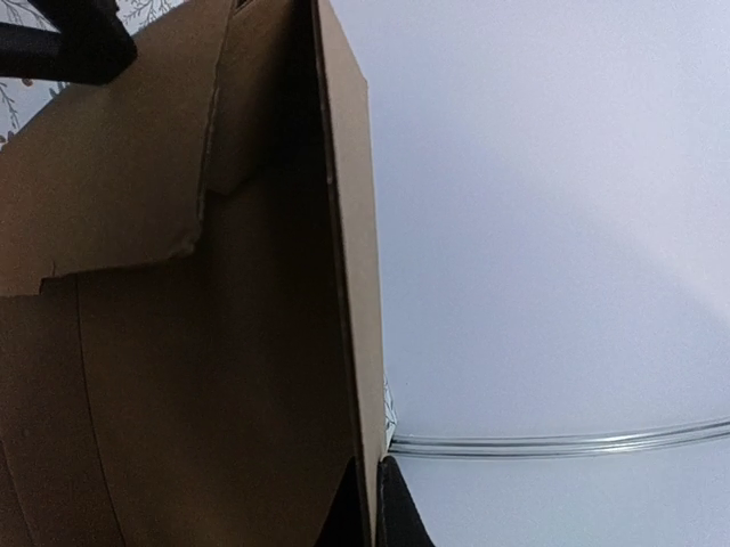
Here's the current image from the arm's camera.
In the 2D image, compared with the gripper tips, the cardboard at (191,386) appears higher.
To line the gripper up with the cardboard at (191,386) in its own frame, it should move 3.2 inches left and 1.1 inches down.
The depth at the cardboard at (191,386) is 6.3 inches.
